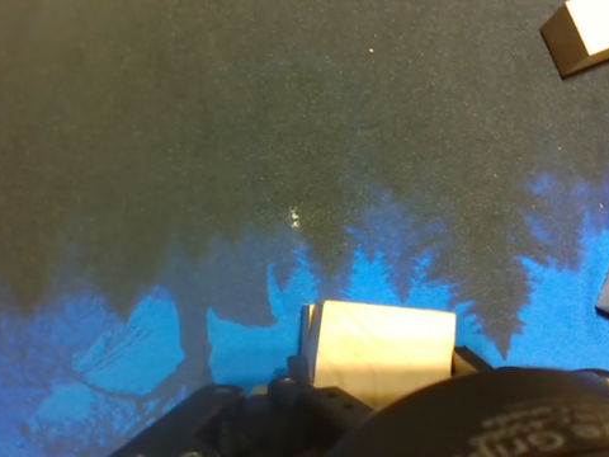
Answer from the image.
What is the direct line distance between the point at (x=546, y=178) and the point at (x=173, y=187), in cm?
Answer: Around 19.8 centimetres.
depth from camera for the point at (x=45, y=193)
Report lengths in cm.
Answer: The point at (x=45, y=193) sits about 29.6 centimetres away.
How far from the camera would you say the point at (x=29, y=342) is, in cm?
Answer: 28.7 centimetres, roughly.
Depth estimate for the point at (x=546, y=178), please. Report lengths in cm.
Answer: 31.3 centimetres from the camera.
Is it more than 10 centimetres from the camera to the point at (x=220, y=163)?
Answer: Yes
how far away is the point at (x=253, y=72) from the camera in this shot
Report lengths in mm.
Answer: Somewhere near 310 millimetres.
